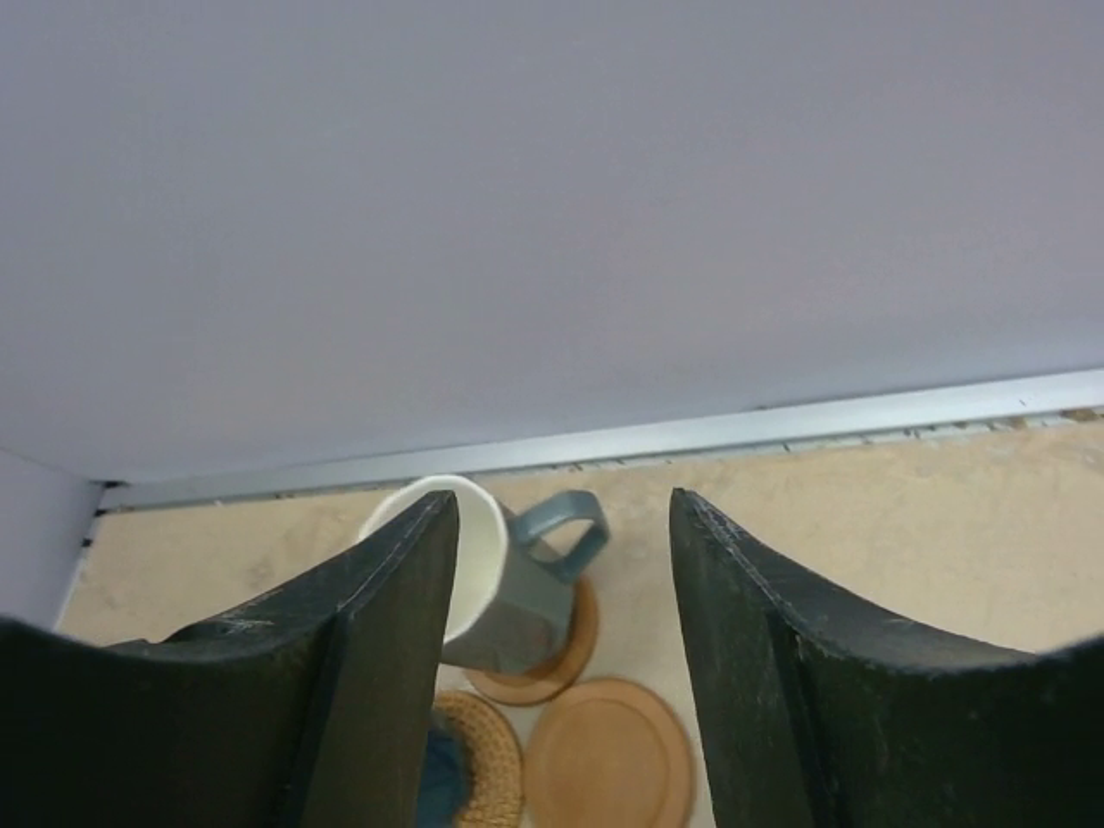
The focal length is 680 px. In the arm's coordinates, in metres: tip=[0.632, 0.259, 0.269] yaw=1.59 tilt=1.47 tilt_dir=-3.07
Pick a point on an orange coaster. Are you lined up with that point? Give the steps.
Orange coaster: at (608, 754)
Where the gripper would land, going straight down: (764, 701)
Gap right in the picture ≈ -0.081 m
Gap up in the picture ≈ -0.019 m
Picture right, in the arm's axes = (cos(yaw), sin(yaw)) = (cos(1.59), sin(1.59)) = (-0.019, 1.000)
Picture up, in the arm's axes = (-sin(yaw), cos(yaw)) = (-1.000, -0.019)
Move = gap right × picture right + gap up × picture up = -0.081 × (-0.019, 1.000) + (-0.019) × (-1.000, -0.019) = (0.021, -0.081) m
Target = tip + move = (0.632, 0.259) + (0.021, -0.081) = (0.653, 0.178) m
Distance to move = √(0.021² + (-0.081)²) = 0.084 m
Lined up (within 0.02 m)? 0.084 ≥ 0.02, so no
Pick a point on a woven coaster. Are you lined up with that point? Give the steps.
Woven coaster: at (492, 751)
Where the gripper would land, going straight down: (764, 701)
Gap right in the picture ≈ -0.148 m
Gap up in the picture ≈ -0.014 m
Picture right, in the arm's axes = (cos(yaw), sin(yaw)) = (cos(1.59), sin(1.59)) = (-0.019, 1.000)
Picture up, in the arm's axes = (-sin(yaw), cos(yaw)) = (-1.000, -0.019)
Move = gap right × picture right + gap up × picture up = -0.148 × (-0.019, 1.000) + (-0.014) × (-1.000, -0.019) = (0.017, -0.148) m
Target = tip + move = (0.632, 0.259) + (0.017, -0.148) = (0.649, 0.111) m
Distance to move = √(0.017² + (-0.148)²) = 0.149 m
Lined up (within 0.02 m)? 0.149 ≥ 0.02, so no
